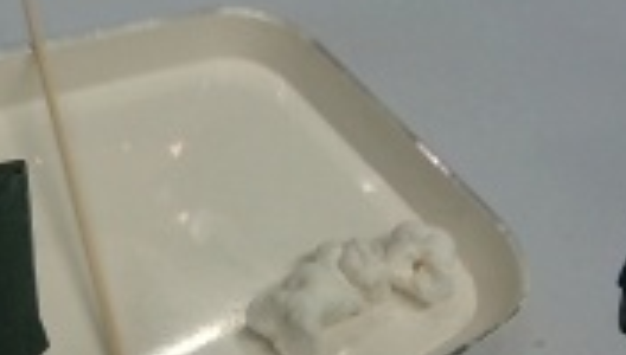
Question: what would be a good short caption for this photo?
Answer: lumpy white stuff in a shallow tray

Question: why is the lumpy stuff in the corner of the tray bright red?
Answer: it's not red, it's a whitish color.

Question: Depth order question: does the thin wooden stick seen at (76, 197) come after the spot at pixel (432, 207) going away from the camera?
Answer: No

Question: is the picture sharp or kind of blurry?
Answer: it's pretty blurry and low-res, with soft edges all over.

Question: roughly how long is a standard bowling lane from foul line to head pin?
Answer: about 60 feet

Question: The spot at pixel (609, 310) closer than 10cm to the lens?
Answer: No

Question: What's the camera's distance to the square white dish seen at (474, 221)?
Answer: Approximately 25.3cm

